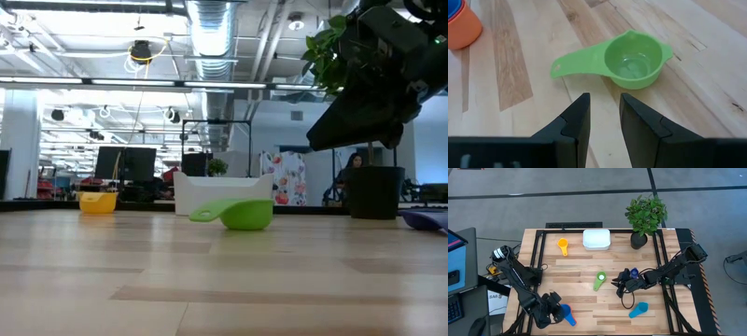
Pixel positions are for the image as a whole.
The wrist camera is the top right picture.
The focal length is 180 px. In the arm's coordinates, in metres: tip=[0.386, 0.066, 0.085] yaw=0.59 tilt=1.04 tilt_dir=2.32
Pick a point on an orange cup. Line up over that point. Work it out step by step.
Orange cup: at (459, 26)
Going straight down, the gripper lands at: (624, 144)
Gap right in the image ≈ -0.241 m
Gap up in the image ≈ 0.185 m
Image right, in the arm's axes = (cos(yaw), sin(yaw)) = (cos(0.59), sin(0.59)) = (0.831, 0.556)
Image up, in the arm's axes = (-sin(yaw), cos(yaw)) = (-0.556, 0.831)
Move = gap right × image right + gap up × image up = -0.241 × (0.831, 0.556) + 0.185 × (-0.556, 0.831) = (-0.303, 0.020) m
Target = tip + move = (0.386, 0.066) + (-0.303, 0.020) = (0.083, 0.086) m
Length of the move = √((-0.303)² + 0.020²) = 0.304 m
Already lined up (within 0.02 m)? 0.304 ≥ 0.02, so no
